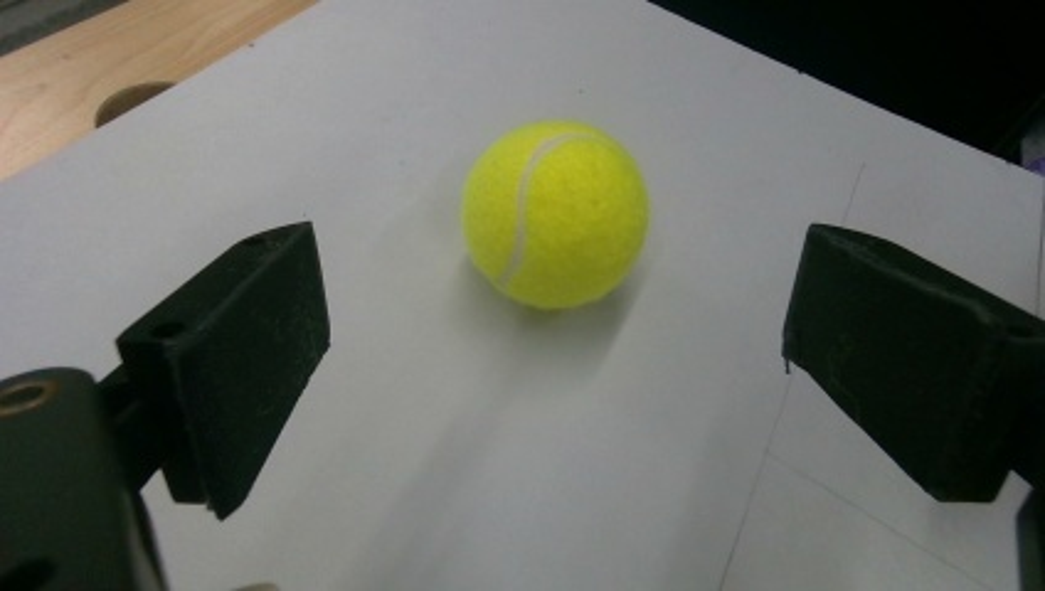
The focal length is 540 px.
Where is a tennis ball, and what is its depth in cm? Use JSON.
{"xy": [553, 203], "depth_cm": 16.3}
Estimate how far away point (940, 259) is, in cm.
25.9
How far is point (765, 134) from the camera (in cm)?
29.3
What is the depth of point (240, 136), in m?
0.238
